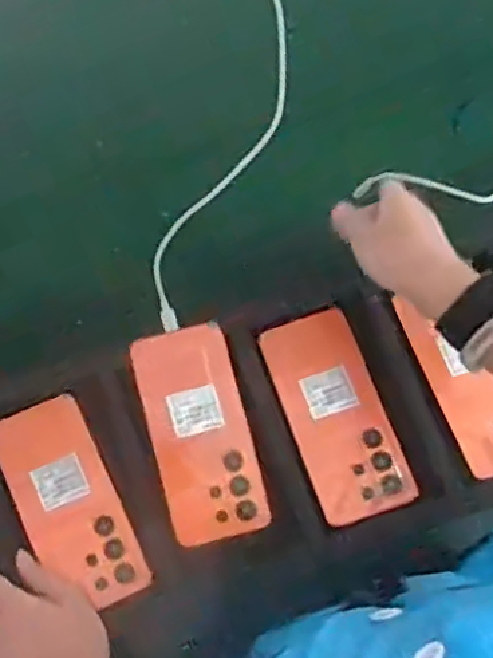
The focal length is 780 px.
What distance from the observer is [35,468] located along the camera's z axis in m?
0.607

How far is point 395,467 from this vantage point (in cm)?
64.1

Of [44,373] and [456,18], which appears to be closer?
[44,373]

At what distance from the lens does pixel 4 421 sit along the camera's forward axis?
0.613m

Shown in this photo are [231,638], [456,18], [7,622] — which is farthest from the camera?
[456,18]

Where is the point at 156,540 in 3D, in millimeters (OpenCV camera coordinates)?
(-71, 167, 600)

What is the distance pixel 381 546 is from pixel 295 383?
0.145 meters

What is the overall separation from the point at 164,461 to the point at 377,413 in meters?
0.181

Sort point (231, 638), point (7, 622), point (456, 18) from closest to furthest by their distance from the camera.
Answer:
point (7, 622)
point (231, 638)
point (456, 18)

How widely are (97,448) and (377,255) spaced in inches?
10.39

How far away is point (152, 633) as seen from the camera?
0.579 m

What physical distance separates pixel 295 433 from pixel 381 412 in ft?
0.241

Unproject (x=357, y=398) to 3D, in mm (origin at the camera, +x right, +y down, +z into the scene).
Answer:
(90, 58, 655)

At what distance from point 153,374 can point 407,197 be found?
0.786 ft

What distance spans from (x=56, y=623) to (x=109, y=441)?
14.8 cm

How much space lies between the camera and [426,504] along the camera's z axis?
632 mm

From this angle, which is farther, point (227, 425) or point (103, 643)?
point (227, 425)

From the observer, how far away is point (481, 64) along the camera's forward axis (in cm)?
74.8

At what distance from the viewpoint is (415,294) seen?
1.896 feet

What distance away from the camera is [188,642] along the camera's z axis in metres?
0.579

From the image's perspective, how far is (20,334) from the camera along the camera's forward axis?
2.027 ft

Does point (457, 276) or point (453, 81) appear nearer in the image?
point (457, 276)

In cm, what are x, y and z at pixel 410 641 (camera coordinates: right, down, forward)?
(8.2, 15.7, 39.6)
